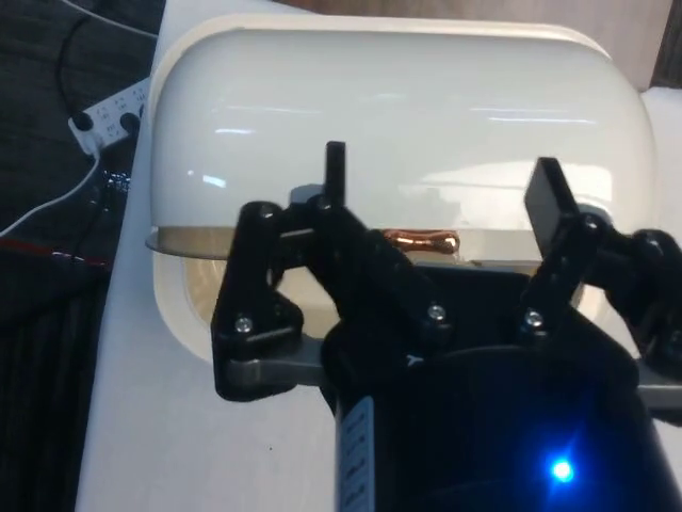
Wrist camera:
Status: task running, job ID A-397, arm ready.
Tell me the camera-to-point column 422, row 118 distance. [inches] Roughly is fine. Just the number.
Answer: 14
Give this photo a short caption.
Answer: Robot gripper above a domed container
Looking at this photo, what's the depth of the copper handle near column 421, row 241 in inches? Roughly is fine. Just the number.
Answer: 14
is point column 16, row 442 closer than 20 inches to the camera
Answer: No.
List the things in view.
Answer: Gripper, domed container, power strip, cables, white table, dark floor
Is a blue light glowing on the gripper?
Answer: Yes, a blue light is glowing on it.
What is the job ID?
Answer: The job ID is A-397.
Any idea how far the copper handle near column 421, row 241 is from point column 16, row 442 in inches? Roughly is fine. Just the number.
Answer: 52
